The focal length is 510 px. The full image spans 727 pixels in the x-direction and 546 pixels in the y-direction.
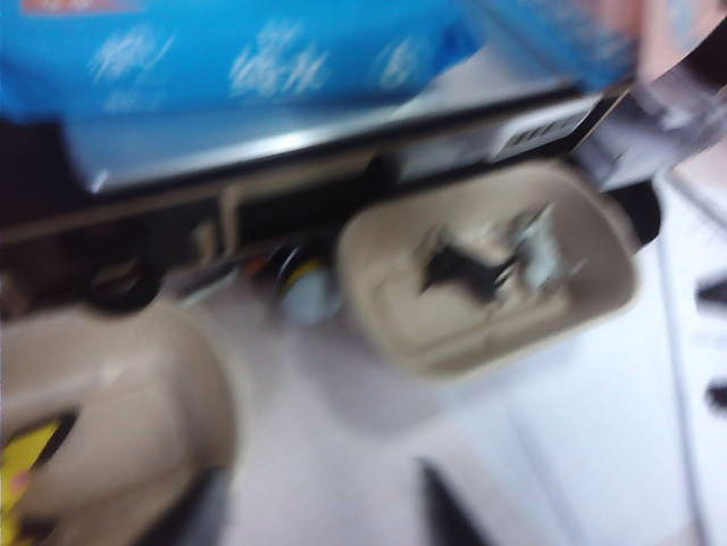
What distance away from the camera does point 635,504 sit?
30.2cm

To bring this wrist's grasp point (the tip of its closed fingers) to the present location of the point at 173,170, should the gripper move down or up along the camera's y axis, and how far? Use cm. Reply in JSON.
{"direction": "up", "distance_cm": 7.8}

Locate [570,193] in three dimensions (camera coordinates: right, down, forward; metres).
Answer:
(0.132, -0.054, 0.346)

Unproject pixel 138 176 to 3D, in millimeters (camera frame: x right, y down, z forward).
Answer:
(-89, -37, 196)

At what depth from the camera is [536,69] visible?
0.900 ft

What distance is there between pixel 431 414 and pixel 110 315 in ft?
0.585

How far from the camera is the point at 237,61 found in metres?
0.201

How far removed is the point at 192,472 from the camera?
0.261 meters

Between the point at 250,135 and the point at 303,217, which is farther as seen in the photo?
the point at 303,217

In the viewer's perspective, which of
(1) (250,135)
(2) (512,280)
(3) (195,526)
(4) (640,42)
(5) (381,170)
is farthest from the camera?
(2) (512,280)

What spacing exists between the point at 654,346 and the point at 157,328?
317 millimetres

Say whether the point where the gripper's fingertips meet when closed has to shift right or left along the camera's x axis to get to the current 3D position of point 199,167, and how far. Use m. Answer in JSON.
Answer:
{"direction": "left", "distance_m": 0.060}

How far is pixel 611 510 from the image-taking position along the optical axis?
0.976 feet

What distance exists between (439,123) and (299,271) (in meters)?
0.110

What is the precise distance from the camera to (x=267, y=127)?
216mm

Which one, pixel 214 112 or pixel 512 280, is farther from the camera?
pixel 512 280

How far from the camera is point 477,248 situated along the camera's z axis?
356 millimetres

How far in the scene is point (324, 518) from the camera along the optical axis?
0.265 meters

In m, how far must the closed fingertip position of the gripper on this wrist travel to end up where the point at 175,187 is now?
0.149

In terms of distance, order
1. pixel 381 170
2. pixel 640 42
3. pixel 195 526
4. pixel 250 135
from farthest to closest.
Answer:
pixel 381 170 > pixel 640 42 > pixel 250 135 > pixel 195 526

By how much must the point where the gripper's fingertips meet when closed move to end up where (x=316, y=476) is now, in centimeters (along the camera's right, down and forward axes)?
(-2.1, 6.9, 17.8)

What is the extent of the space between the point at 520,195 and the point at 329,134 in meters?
0.173

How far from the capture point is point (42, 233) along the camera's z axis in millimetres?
192

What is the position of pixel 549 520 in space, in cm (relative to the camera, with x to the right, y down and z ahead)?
(9.8, 13.6, 28.8)

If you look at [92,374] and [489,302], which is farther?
[489,302]

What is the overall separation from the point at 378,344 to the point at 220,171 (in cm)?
11.3

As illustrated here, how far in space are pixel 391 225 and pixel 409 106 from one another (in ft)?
0.280
